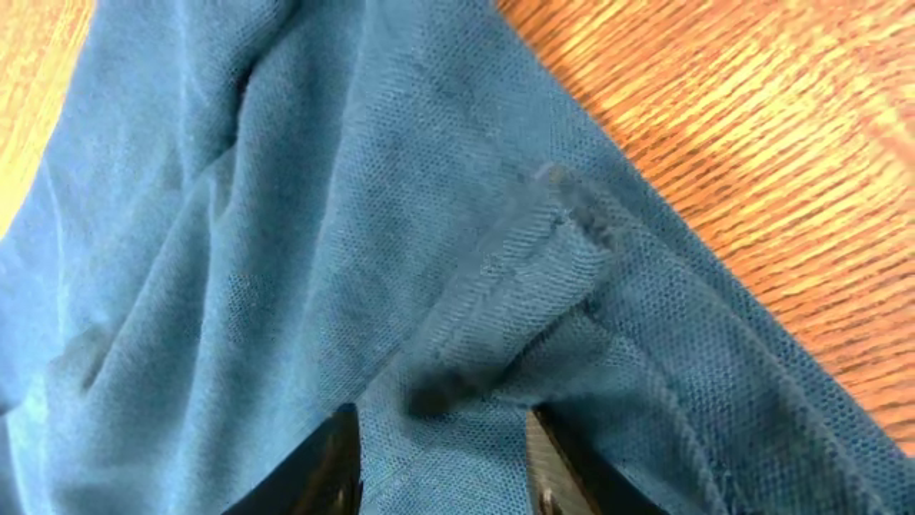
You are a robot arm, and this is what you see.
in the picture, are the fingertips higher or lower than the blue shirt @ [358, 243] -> lower
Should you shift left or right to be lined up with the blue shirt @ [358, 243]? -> left
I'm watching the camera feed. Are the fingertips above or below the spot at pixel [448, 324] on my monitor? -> below
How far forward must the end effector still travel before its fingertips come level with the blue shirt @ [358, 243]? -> around 3.0 cm
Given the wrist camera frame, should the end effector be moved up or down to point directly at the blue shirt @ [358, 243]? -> up
